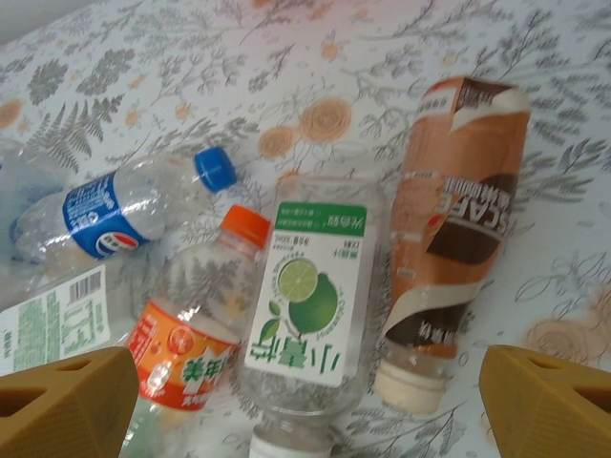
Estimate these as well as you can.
> If the robot turned its wrist camera as little as possible so that the brown coffee bottle near (458,238) just slipped out of view, would it turn right or left?
left
> If arms enter from the left and right edges of the photo and the nearer arm always does the grasp, should the left arm take the brown coffee bottle near (458,238)?
no
